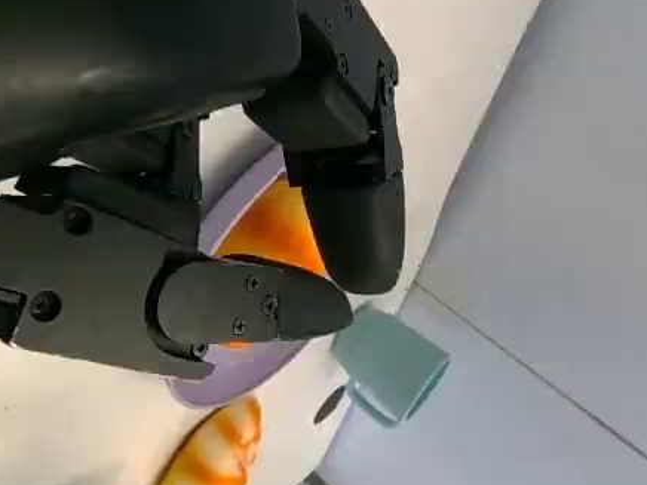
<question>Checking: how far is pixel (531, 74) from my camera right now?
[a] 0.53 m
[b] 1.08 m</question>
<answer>[a]</answer>
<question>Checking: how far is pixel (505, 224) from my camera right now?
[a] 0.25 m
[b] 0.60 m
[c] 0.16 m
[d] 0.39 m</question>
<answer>[b]</answer>
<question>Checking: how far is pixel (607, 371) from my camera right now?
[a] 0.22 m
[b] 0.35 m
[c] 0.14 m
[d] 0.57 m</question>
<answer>[d]</answer>
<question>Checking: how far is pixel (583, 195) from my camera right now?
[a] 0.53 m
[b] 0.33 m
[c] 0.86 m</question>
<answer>[a]</answer>
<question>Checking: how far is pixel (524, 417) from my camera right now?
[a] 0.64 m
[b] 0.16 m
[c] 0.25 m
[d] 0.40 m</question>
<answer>[a]</answer>
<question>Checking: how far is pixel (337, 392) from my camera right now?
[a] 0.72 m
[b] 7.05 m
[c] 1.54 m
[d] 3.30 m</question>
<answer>[a]</answer>
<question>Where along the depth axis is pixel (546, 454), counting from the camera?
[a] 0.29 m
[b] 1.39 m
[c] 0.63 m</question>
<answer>[c]</answer>
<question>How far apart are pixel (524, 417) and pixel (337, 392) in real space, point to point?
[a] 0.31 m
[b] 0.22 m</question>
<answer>[b]</answer>
